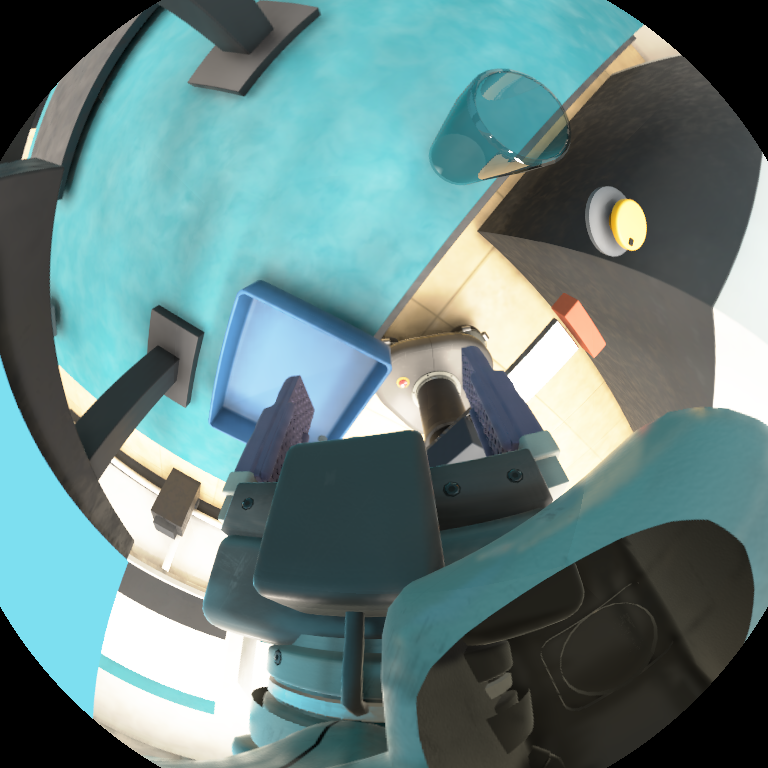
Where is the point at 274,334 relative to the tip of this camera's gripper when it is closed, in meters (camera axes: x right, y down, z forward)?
(-0.146, -0.064, 0.176)

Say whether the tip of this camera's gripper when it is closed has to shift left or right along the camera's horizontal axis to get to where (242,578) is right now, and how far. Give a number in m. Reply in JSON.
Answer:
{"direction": "left", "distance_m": 0.035}

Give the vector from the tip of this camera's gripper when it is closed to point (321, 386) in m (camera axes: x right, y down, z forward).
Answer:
(-0.090, 0.006, 0.224)

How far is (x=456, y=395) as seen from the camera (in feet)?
2.971

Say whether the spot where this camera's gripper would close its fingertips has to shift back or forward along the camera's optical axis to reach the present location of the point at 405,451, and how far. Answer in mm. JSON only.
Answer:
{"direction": "back", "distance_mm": 108}

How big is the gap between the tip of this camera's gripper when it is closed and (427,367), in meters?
0.835

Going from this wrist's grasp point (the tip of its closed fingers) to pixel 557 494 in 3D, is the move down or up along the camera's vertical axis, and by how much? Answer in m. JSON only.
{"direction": "down", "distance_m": 0.038}

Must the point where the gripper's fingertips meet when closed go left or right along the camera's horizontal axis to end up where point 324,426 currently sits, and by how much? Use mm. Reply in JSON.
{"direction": "left", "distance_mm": 96}

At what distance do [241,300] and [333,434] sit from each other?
244 millimetres

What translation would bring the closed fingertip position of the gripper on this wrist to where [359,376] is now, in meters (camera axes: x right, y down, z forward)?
(-0.034, -0.009, 0.215)

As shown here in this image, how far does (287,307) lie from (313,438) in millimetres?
245

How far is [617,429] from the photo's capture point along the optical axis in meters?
1.621

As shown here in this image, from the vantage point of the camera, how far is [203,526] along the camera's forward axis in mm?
1932

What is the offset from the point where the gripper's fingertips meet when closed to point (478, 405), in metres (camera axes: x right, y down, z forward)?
(0.047, 0.012, -0.033)

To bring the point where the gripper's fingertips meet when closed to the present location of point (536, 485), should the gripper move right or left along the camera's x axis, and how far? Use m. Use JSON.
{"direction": "right", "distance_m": 0.041}

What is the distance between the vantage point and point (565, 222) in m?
0.447

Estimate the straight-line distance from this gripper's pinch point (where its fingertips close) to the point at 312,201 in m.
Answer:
0.237

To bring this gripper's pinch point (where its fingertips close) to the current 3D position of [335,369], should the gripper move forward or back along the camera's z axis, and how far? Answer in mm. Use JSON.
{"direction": "forward", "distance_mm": 208}

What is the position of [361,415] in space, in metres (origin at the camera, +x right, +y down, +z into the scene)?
(-0.122, 0.170, 1.438)

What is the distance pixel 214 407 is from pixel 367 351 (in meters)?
0.256
